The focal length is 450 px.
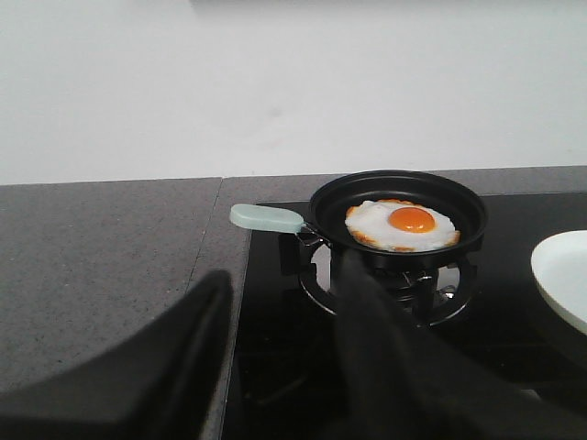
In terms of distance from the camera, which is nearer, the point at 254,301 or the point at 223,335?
the point at 223,335

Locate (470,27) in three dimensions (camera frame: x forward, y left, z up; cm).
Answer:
(62.2, -24.3, 23.6)

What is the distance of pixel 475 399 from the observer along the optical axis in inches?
2.58

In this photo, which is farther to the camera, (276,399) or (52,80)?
(52,80)

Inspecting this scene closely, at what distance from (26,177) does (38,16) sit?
25.2cm

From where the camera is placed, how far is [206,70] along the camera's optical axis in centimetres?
64.4

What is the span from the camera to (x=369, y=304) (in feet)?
0.354

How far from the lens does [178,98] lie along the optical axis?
664mm

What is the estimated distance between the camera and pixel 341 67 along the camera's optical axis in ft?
2.121

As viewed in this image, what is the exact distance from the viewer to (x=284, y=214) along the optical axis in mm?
392

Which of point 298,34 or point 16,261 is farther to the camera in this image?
point 298,34

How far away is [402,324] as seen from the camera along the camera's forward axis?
0.093 metres

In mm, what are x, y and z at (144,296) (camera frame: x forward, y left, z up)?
(466, 154, -100)

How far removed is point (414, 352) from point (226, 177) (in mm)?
660

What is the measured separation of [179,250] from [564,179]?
57.1 centimetres

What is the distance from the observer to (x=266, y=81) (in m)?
0.654

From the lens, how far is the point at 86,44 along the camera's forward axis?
0.624 metres

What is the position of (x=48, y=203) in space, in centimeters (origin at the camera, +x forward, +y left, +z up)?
(65.9, 35.8, -0.6)

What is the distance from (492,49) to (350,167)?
26.0cm

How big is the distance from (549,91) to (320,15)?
14.05 inches

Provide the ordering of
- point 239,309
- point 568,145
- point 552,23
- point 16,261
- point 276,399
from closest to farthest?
point 276,399 < point 239,309 < point 16,261 < point 552,23 < point 568,145

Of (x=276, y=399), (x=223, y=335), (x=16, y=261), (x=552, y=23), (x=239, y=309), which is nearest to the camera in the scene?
(x=223, y=335)

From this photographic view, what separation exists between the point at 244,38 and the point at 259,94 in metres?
0.081
